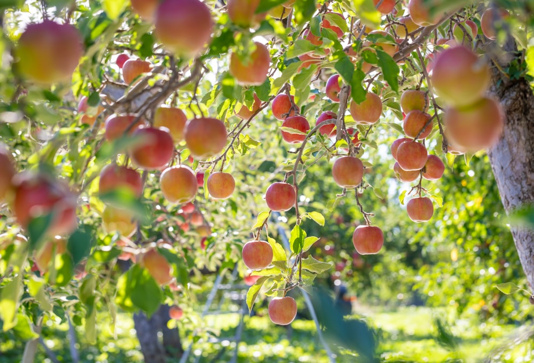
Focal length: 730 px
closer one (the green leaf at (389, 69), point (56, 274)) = point (56, 274)
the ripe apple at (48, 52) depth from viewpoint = 1.0 m
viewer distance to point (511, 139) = 1.6 m
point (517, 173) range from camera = 1.6 m
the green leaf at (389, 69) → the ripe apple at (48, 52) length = 0.6 m
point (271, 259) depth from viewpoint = 1.6 m
